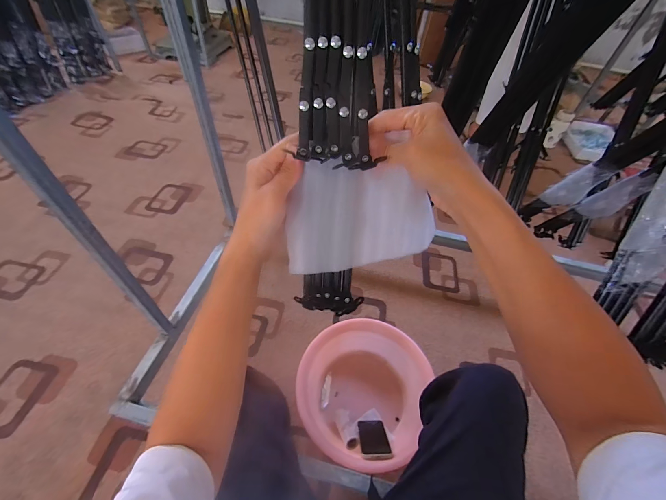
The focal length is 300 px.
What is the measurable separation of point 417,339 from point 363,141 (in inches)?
34.25

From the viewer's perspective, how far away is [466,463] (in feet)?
1.368

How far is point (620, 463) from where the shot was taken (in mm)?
185

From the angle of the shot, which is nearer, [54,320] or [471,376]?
[471,376]

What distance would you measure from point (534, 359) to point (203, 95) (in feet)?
2.553

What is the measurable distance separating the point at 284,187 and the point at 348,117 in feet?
0.270

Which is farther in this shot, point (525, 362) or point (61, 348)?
point (61, 348)

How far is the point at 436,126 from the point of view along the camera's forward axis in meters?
0.239

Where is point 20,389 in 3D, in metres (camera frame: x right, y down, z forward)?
(-0.882, 0.392, 0.839)

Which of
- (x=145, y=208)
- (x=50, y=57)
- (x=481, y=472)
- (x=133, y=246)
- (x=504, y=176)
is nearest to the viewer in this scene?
(x=481, y=472)

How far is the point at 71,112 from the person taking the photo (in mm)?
1634

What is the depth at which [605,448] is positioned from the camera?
196 mm

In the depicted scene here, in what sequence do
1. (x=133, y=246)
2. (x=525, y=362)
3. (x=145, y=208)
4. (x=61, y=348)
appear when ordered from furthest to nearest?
(x=145, y=208)
(x=133, y=246)
(x=61, y=348)
(x=525, y=362)

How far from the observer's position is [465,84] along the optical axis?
0.422 m

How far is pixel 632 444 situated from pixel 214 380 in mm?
314

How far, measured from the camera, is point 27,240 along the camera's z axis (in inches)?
44.10

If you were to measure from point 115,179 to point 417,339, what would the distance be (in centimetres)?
150.3

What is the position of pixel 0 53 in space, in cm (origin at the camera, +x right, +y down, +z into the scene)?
(-172.0, -101.4, 153.7)

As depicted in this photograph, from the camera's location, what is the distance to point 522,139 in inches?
25.82

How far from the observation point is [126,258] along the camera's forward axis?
3.523 ft

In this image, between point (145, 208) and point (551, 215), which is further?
point (145, 208)

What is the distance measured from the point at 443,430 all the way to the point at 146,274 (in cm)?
105.5

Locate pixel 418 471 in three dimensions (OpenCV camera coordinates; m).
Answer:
(0.127, 0.330, 0.445)
